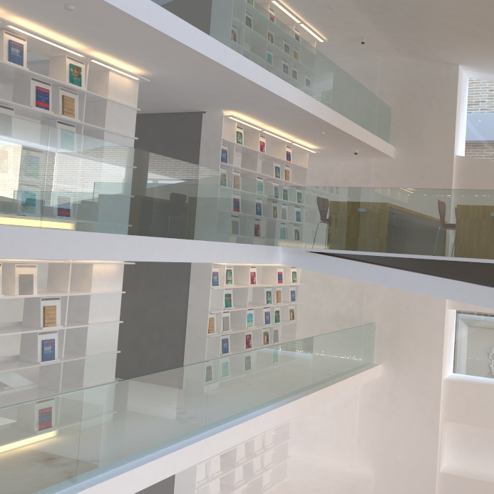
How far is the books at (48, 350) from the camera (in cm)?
614.7
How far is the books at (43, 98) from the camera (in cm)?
597.2
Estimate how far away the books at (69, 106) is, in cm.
626.2
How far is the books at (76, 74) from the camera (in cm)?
632.5
